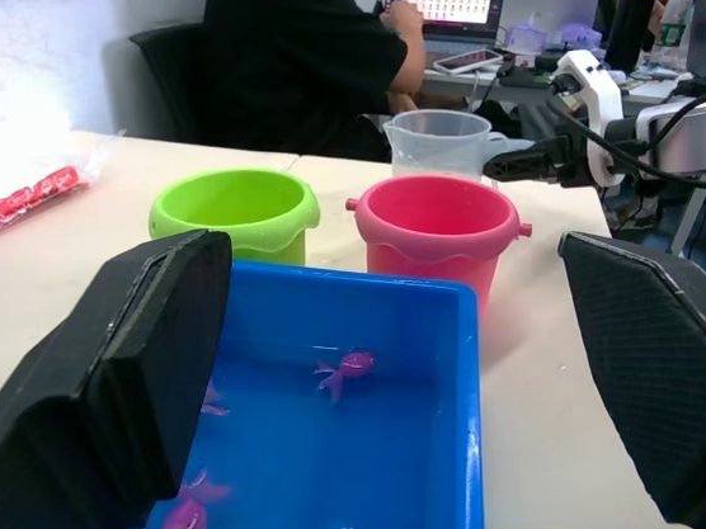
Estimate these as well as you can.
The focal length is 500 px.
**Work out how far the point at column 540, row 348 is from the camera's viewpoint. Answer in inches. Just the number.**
14.4

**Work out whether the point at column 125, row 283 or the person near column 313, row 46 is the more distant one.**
person near column 313, row 46

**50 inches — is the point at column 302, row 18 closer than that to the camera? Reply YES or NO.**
YES

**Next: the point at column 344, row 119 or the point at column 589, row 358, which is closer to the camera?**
point at column 589, row 358

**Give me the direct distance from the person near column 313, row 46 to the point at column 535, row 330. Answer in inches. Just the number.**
30.3

